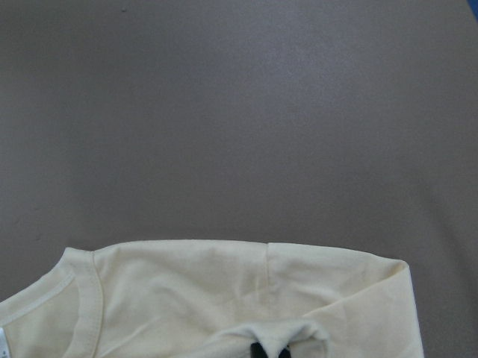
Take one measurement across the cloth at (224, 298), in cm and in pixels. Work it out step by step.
Actual span ≈ 26.4 cm
Edge pixels: (7, 298), (414, 298)
Apparent span = 414 - 7 = 407 px
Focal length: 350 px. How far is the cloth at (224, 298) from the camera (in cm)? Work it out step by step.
Distance from the camera = focal length · actual span / apparent span = 350 · 26.4 / 407 = 22.7 cm
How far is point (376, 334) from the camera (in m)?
0.191
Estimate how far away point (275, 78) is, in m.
0.229
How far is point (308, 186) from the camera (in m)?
0.216
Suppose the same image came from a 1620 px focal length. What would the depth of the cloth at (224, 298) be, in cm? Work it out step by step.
Distance from the camera = focal length · actual span / apparent span = 1620 · 26.4 / 407 = 105.1 cm
